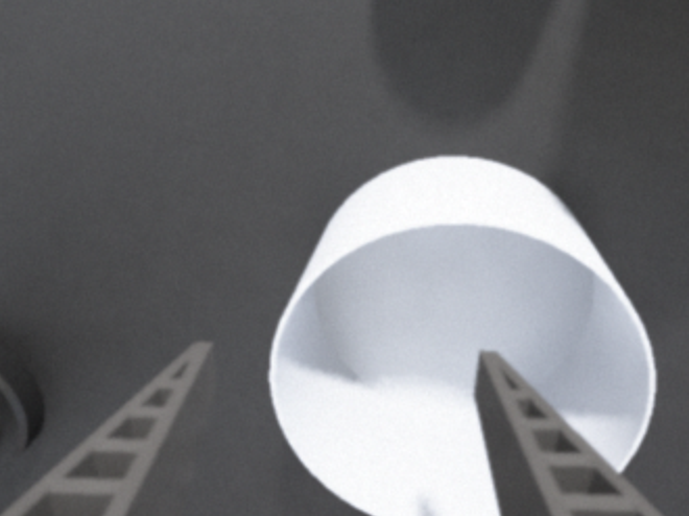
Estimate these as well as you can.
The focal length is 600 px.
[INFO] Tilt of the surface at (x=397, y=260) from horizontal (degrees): 0
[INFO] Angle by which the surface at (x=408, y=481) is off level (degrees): 90
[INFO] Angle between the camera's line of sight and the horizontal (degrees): 65
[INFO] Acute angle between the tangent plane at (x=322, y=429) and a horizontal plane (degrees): 90
